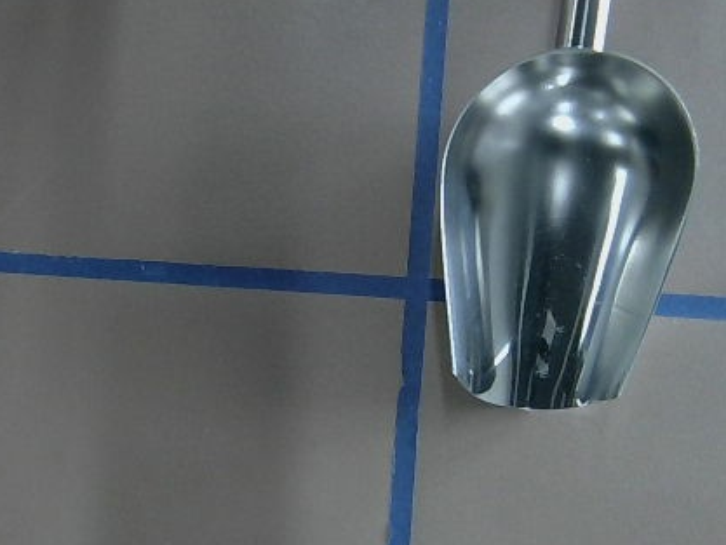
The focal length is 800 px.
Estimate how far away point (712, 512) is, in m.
0.346
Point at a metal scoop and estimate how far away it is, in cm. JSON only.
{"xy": [568, 162], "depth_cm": 32.3}
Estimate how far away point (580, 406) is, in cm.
33.7
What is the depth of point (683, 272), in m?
0.351
